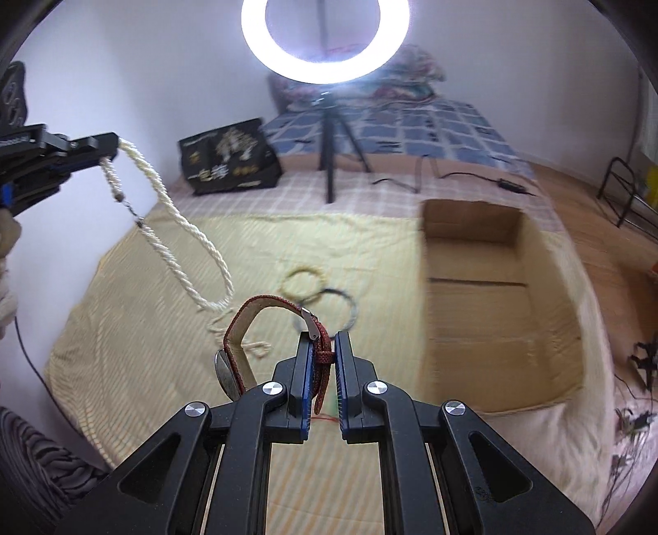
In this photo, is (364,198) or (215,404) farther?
(364,198)

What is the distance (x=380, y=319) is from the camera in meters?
0.274

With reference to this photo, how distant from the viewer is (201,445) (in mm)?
54

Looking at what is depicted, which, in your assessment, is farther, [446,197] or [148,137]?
[148,137]

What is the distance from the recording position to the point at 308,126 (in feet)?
2.739

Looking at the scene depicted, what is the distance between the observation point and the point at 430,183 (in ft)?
1.469

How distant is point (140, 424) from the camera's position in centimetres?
21.3

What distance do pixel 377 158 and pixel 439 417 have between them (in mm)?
577

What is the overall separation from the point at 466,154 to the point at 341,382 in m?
0.720

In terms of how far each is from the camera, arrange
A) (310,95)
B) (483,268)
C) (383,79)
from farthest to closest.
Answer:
(310,95)
(383,79)
(483,268)

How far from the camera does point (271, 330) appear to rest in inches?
11.24

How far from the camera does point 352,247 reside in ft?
1.164

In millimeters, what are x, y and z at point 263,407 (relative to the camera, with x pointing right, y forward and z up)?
(-19, 69, -41)

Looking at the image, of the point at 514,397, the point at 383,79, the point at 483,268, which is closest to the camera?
the point at 514,397

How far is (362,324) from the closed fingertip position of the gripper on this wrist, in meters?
0.152

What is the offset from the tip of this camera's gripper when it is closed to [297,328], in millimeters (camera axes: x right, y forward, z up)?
(-31, 154, -26)

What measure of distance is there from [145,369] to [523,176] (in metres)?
0.887

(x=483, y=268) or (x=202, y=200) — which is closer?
(x=483, y=268)

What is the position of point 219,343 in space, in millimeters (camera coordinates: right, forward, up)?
(-127, 282, -85)

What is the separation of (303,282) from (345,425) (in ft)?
0.862

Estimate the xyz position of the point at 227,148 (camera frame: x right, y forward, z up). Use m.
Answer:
(-0.206, 0.469, 0.267)

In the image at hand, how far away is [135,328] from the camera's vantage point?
1.018 feet

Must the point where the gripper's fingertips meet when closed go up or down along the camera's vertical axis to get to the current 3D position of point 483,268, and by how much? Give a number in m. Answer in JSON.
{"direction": "up", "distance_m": 0.043}

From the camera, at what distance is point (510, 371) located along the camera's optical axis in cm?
19.8

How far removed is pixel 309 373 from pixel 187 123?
832 millimetres

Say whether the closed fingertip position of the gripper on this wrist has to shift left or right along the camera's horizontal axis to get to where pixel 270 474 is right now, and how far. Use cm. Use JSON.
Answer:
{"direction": "left", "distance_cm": 5.1}

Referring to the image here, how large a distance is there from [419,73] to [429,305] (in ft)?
3.373
